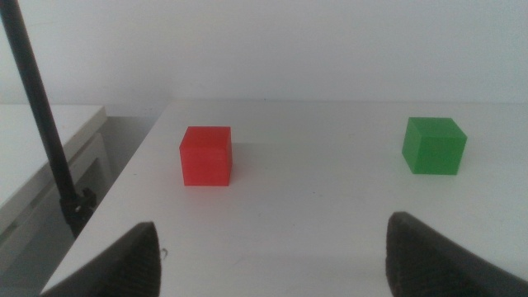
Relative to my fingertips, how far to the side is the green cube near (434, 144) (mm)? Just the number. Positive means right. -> +187
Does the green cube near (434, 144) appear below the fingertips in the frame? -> no
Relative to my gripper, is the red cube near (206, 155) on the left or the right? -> left
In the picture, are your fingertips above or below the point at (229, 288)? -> above
